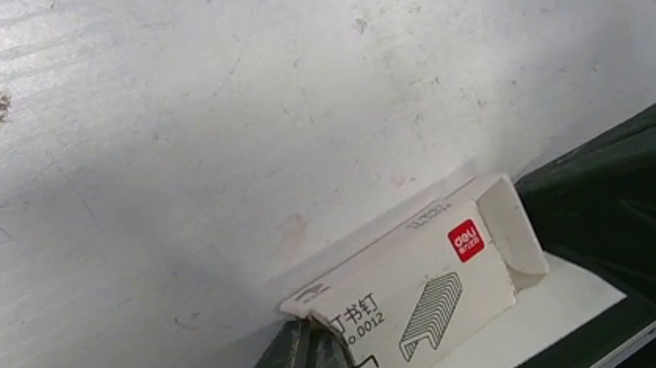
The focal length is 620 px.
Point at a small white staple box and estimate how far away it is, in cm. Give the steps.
Pixel: (401, 303)
Edges: (388, 234), (461, 343)
Apparent size = √((461 - 388)² + (343 - 234)²) = 131 px
Real size ≈ 3.2 cm
Depth = focal length · real size / apparent size = 620 · 3.2 / 131 = 15.1 cm
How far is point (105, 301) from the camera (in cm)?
13.2
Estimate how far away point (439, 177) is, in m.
0.163
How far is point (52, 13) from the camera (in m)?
0.119
